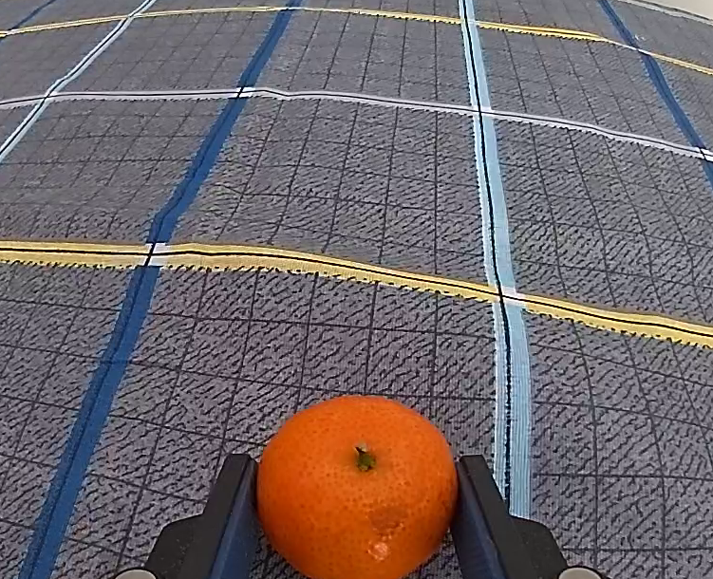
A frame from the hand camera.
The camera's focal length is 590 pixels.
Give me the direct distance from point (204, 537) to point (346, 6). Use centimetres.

31.5 centimetres

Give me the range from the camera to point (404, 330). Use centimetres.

15.5 centimetres

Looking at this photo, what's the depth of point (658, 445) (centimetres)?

13.0 centimetres

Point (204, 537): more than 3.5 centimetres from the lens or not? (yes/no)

Yes

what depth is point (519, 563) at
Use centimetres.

7.7 centimetres

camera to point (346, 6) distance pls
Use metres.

0.319 metres

